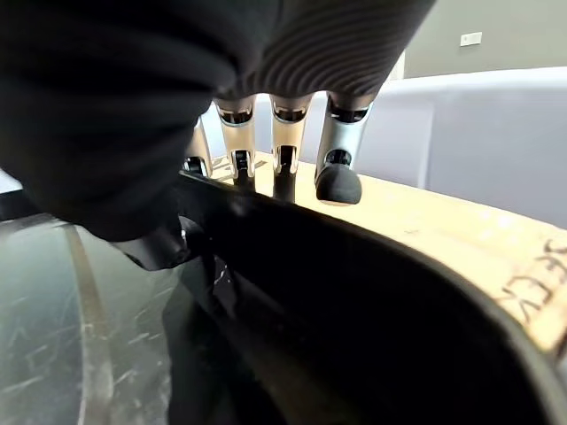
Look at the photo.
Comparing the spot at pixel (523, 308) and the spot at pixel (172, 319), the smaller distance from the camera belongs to the spot at pixel (523, 308).
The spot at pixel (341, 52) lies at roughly 2.7 inches from the camera.
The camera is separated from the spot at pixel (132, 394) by 3.8 inches.
